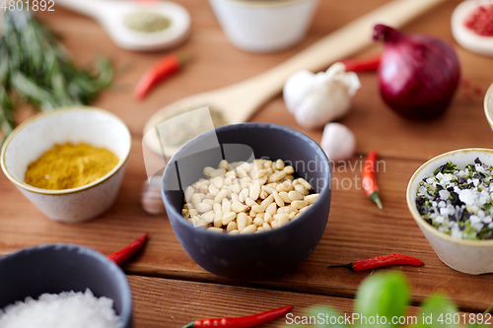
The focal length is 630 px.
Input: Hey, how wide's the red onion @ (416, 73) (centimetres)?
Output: Roughly 6.6 centimetres
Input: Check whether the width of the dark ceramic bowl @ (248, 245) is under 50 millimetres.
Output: No
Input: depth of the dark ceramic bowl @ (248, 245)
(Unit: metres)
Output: Roughly 0.364 metres
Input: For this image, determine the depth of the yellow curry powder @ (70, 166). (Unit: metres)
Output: Roughly 0.459 metres
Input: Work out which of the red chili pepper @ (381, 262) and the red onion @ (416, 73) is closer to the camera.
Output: The red chili pepper
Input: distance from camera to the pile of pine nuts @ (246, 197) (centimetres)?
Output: Roughly 41.8 centimetres
